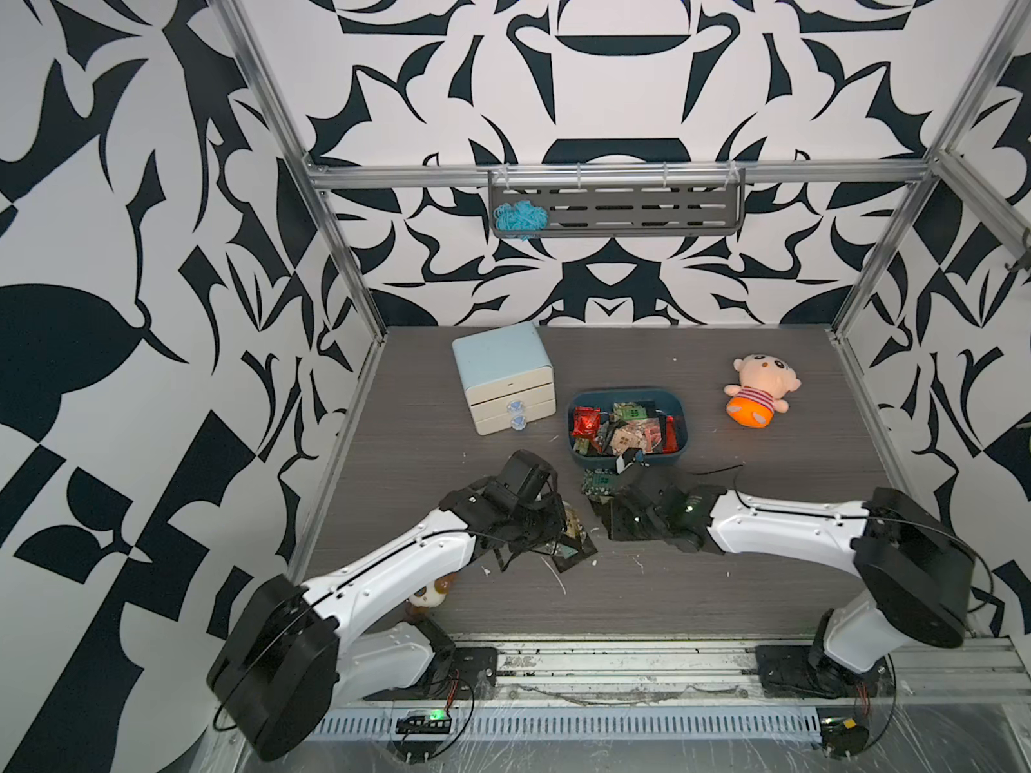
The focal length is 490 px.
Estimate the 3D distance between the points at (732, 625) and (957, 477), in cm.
49.7
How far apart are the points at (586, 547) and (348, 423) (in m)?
0.622
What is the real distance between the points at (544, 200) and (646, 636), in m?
0.803
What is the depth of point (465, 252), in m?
1.098
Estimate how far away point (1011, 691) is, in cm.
74.4
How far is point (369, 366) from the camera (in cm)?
121.5
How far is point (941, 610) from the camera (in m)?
0.441
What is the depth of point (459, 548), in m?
0.557
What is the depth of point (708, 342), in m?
1.234
